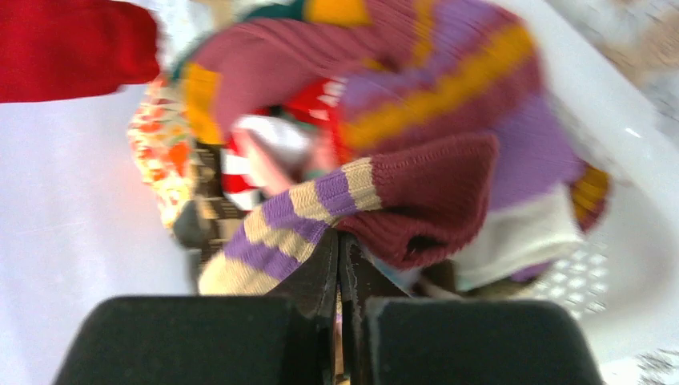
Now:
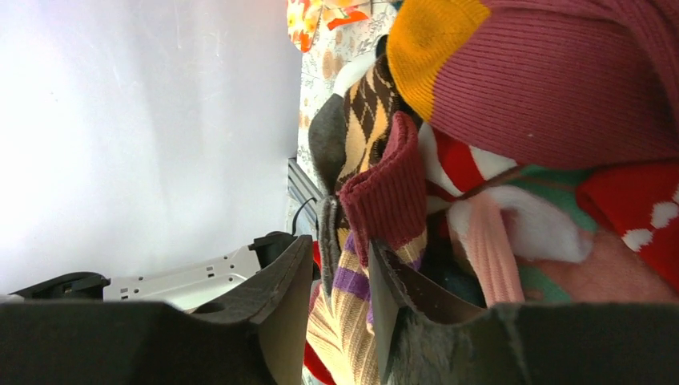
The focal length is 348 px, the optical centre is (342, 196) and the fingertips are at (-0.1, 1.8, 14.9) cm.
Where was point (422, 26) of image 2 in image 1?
[202, 99]
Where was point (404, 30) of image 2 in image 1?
[195, 107]
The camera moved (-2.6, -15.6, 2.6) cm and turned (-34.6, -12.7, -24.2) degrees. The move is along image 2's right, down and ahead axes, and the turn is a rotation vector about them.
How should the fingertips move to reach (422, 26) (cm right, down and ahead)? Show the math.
In image 1: (202, 99)
Lens distortion: small
Corrected for the turn = (202, 99) rotated by (34.6, 12.7, 24.2) degrees = (369, -265)
Shift in y = -265 - 26 = -291 px
Pixels from centre = -265 - 196 = -461 px
Depth = (focal length × move down - pixels from centre × move ahead) / shift = (348 × (-15.6) - (-461) × 2.6) / (-291) = (-5428.8 - (-1198.6)) / (-291) = -4230.2 / (-291) = 14.5 cm
Right of the camera = (x - centre x) × depth / focal length = (422 - 342) × 14.5 / 348 = 3.3 cm
Down from the camera = (y - centre y) × depth / focal length = (26 - 196) × 14.5 / 348 = -7.1 cm
Offset = (right, down, depth) - fingertips = (3.3, -7.1, 14.5) - (-0.1, 1.8, 14.9) = (3.4, -8.9, -0.4) cm
Would the fingertips close on that exact spot? no
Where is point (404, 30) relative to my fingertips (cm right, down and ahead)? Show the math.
In image 1: (195, 107)
Lens distortion: small
Corrected for the turn = (195, 107) rotated by (34.6, 12.7, 24.2) degrees = (355, -250)
Shift in y = -250 - 30 = -280 px
Pixels from centre = -250 - 196 = -446 px
Depth = (focal length × move down - pixels from centre × move ahead) / shift = (348 × (-15.6) - (-446) × 2.6) / (-280) = (-5428.8 - (-1159.6)) / (-280) = -4269.2 / (-280) = 15.2 cm
Right of the camera = (x - centre x) × depth / focal length = (404 - 342) × 15.2 / 348 = 2.7 cm
Down from the camera = (y - centre y) × depth / focal length = (30 - 196) × 15.2 / 348 = -7.3 cm
Offset = (right, down, depth) - fingertips = (2.7, -7.3, 15.2) - (-0.1, 1.8, 14.9) = (2.8, -9.1, 0.3) cm
Would the fingertips close on that exact spot? no
